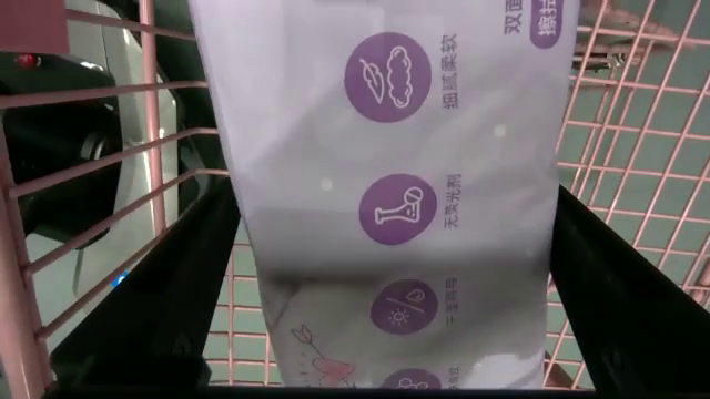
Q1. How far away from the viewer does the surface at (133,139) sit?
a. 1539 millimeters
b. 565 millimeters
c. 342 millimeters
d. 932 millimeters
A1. b.

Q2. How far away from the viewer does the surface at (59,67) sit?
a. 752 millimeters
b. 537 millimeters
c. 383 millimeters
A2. b.

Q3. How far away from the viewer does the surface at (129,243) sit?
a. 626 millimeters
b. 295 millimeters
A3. a.

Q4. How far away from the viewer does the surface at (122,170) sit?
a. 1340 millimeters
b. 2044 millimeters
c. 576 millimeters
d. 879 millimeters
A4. c.

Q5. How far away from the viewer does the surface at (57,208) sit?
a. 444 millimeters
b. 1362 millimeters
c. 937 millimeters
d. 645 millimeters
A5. d.

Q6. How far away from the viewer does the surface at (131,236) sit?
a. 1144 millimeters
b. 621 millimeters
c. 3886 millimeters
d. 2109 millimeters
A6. b.

